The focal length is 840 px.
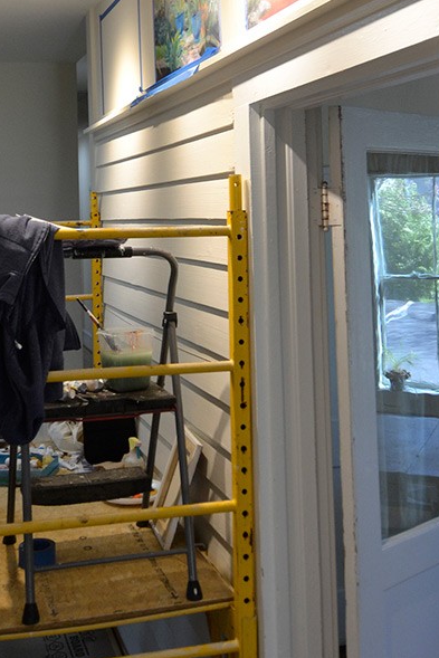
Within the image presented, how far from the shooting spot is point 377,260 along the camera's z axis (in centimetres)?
227

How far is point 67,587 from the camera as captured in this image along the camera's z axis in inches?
91.7

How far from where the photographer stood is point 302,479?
224 centimetres

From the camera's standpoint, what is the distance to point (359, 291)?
7.25 feet

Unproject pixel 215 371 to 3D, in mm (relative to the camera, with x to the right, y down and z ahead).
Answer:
(-13, 105, 2183)

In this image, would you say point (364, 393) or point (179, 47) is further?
point (179, 47)

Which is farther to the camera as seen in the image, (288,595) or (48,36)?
(48,36)

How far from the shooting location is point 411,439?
7.96 feet

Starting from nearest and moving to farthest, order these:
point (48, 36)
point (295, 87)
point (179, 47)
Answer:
point (295, 87) → point (179, 47) → point (48, 36)

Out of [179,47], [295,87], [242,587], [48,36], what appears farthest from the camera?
[48,36]

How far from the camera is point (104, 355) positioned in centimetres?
226

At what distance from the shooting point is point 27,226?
6.41 feet

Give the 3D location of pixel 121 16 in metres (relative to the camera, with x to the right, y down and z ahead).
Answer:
(-0.43, -1.37, 3.54)

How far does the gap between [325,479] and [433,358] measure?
0.47 metres

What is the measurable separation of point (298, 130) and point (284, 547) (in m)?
1.09

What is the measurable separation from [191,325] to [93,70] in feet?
6.51

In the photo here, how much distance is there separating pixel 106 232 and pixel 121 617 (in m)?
0.97

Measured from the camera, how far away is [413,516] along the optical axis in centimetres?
243

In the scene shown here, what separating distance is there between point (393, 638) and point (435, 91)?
4.88 ft

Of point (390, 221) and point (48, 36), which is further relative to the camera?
point (48, 36)

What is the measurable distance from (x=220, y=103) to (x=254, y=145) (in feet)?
1.07

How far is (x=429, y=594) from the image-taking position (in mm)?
2462

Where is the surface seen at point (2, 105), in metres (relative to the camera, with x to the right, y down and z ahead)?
(-1.50, -1.55, 5.60)
